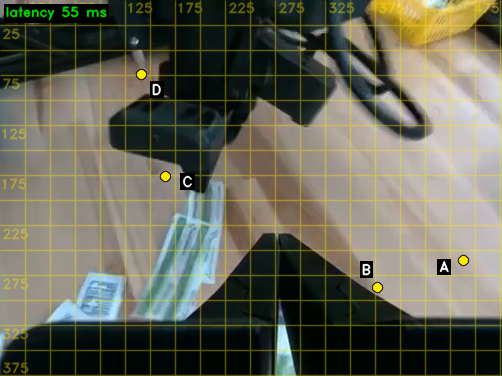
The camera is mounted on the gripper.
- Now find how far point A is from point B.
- about 8.0 cm
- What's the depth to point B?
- about 26.9 cm
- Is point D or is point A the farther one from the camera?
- point D
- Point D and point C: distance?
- about 14.6 cm
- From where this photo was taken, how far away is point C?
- about 31.9 cm
